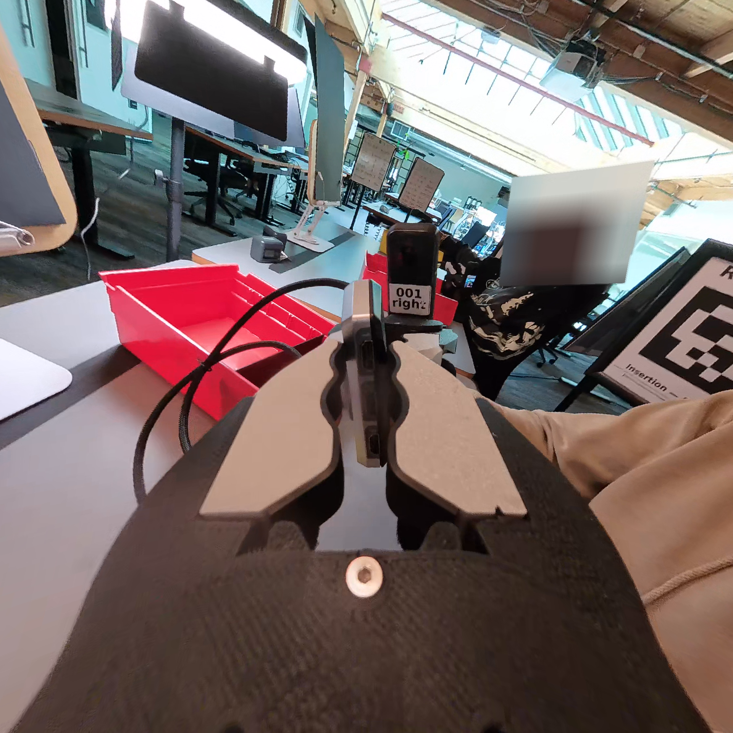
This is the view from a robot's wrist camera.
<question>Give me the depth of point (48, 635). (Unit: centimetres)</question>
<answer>20.6 centimetres</answer>
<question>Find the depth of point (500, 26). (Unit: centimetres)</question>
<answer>371.4 centimetres</answer>
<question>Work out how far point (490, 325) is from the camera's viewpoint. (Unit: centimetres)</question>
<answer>108.1 centimetres</answer>
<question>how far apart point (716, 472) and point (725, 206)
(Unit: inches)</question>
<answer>273.7 inches</answer>
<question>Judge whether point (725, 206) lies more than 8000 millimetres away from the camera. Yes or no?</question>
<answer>No</answer>
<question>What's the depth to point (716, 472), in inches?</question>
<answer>11.8 inches</answer>
